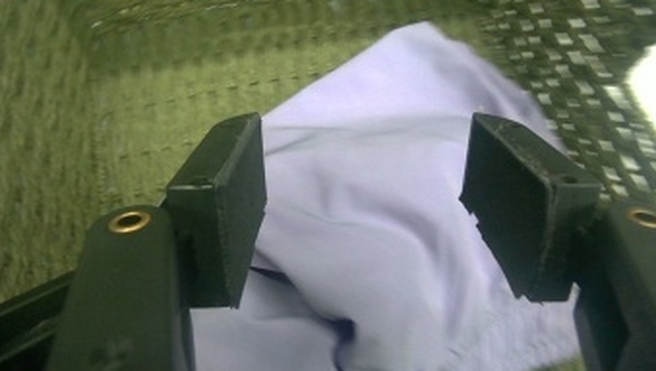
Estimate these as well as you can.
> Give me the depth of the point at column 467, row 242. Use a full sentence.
The distance between the lens and the point at column 467, row 242 is 16.7 centimeters.
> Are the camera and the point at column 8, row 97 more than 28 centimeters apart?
No.
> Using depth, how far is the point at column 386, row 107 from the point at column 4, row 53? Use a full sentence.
The direct distance between the point at column 386, row 107 and the point at column 4, row 53 works out to 16.8 centimeters.
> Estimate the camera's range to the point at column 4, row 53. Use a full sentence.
The z-distance from the camera to the point at column 4, row 53 is 16.9 centimeters.
